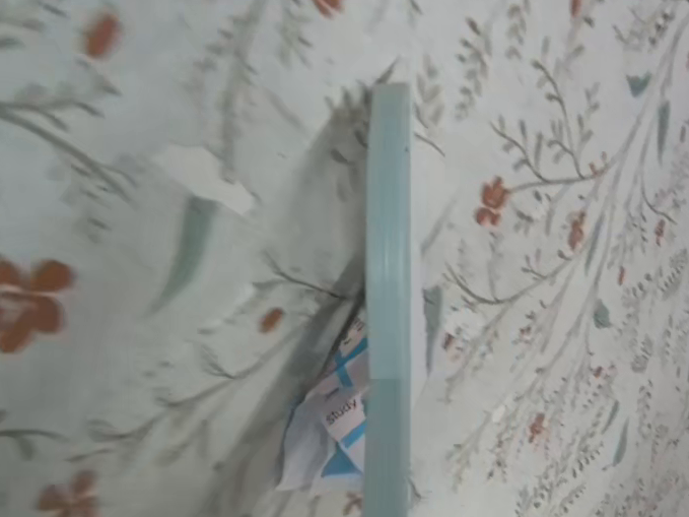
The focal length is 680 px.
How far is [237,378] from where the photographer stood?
0.182m

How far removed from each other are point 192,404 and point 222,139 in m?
0.062

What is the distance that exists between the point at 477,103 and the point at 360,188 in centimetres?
5.9

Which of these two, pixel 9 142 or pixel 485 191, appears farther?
pixel 485 191

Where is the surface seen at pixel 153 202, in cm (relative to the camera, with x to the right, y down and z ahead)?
(-4.1, -1.1, 15.4)

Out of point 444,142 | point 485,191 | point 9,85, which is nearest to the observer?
point 9,85

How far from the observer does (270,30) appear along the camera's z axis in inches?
6.51

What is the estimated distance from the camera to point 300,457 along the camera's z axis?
7.98 inches

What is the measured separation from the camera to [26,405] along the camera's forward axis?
14.3cm

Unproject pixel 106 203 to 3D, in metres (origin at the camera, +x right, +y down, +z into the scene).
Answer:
(-0.049, -0.010, 0.146)

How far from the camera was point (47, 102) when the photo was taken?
134 millimetres

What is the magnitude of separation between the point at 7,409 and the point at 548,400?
0.826 ft

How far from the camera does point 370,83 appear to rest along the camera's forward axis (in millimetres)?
192

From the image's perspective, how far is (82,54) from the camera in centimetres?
13.6

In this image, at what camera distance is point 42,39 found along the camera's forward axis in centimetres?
13.1

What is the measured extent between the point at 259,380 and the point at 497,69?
0.418 feet

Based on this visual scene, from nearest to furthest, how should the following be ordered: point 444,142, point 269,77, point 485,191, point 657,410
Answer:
point 269,77 → point 444,142 → point 485,191 → point 657,410

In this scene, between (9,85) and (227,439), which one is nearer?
(9,85)

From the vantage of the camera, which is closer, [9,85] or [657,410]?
[9,85]

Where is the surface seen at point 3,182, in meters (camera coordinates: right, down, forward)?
(-0.062, -0.013, 0.131)

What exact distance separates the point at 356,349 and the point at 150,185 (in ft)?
0.266

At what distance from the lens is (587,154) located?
0.970 feet

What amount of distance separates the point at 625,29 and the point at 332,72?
175 millimetres
